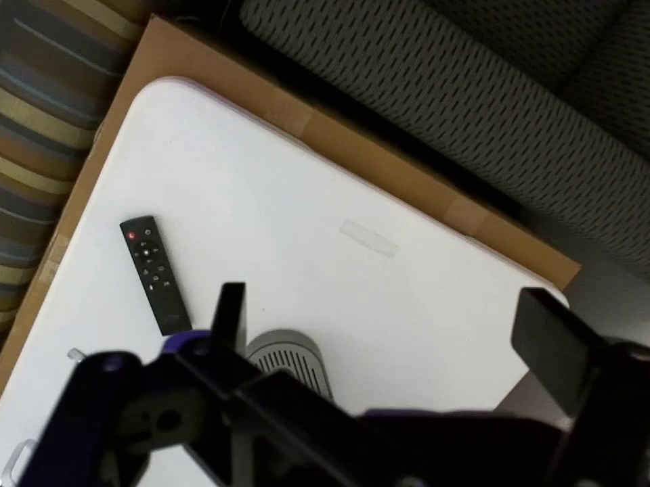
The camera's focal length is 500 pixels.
<question>How far away from the viewer does pixel (554, 70) sit? Roughly is fine.</question>
<answer>Roughly 28 in.</answer>
<question>How far into the scene is the dark sofa seen at (468, 101), counting from the camera? Roughly is fine.</question>
<answer>I'd estimate 24 in.</answer>
<question>Depth estimate for pixel (357, 279), please. Roughly is fine.</question>
<answer>I'd say 24 in.</answer>
<question>Need depth of pixel (355, 323) from the camera. Roughly is fine.</question>
<answer>I'd say 25 in.</answer>
